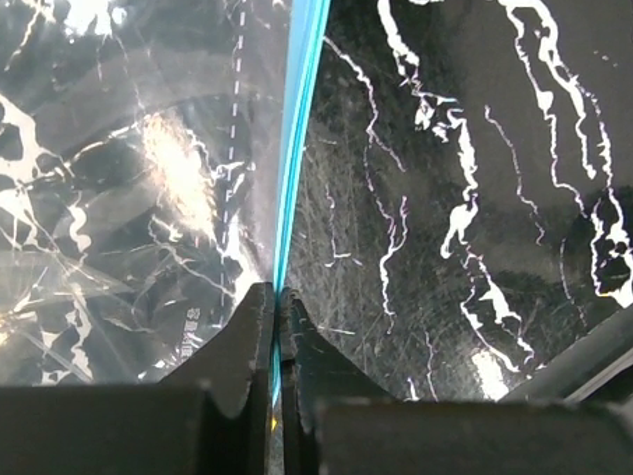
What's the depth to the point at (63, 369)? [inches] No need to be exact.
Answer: 6
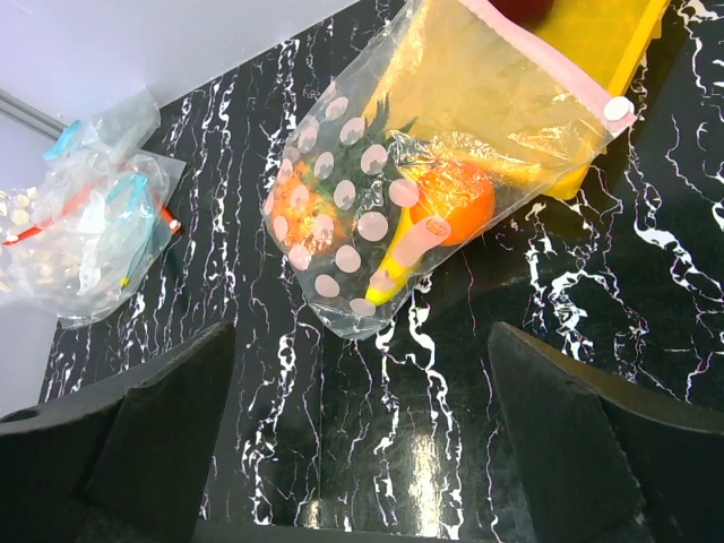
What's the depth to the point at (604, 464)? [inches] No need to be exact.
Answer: 3
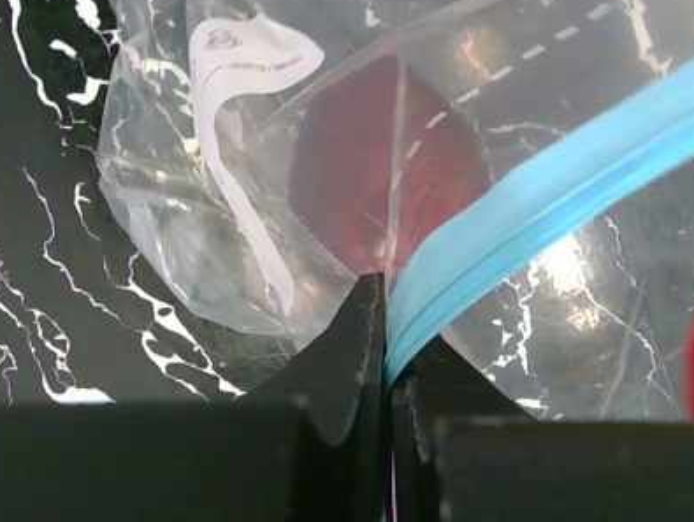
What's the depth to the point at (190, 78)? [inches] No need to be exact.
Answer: 11
